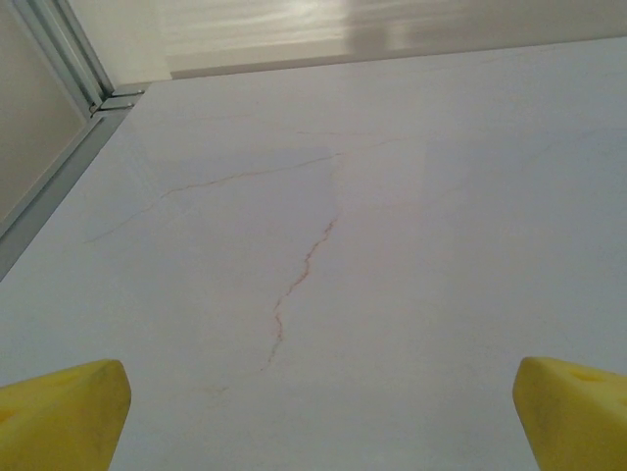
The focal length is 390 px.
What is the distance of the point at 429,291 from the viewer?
0.635 ft

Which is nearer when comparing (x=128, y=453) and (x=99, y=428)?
(x=99, y=428)

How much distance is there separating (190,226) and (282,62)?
25.9 centimetres

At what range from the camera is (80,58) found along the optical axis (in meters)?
0.425

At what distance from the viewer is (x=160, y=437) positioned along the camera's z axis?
162 millimetres

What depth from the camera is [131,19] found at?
40.5 centimetres

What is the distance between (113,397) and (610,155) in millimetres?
298

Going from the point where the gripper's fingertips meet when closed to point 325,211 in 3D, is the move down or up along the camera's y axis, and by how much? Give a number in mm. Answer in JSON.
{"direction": "up", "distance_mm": 50}

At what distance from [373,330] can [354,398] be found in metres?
0.034

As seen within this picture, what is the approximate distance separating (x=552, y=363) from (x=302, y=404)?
0.358ft

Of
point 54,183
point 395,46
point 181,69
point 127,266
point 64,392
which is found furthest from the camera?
point 181,69

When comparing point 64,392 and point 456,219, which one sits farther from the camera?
point 456,219

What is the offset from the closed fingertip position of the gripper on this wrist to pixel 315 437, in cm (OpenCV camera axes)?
(-0.1, 4.6, 6.1)

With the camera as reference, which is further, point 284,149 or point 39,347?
point 284,149

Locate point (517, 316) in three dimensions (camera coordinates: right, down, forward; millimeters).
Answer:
(95, 38, 178)

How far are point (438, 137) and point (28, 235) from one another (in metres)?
0.314

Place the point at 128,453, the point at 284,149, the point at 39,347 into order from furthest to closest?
the point at 284,149
the point at 39,347
the point at 128,453

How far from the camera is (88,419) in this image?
0.263ft

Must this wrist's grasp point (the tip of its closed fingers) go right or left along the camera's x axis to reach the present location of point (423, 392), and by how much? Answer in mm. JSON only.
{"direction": "right", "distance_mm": 44}

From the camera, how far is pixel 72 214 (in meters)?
0.275

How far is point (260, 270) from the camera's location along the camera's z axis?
21.7cm

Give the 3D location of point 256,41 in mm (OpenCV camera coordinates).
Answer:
(-62, -207, 412)

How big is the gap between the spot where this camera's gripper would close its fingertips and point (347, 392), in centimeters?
8.0

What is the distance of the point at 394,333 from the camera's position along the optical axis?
181 mm

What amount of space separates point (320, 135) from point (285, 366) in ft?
0.619

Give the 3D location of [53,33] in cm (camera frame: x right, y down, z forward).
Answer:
(-27.3, -21.1, 40.0)

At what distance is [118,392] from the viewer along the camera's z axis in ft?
0.300
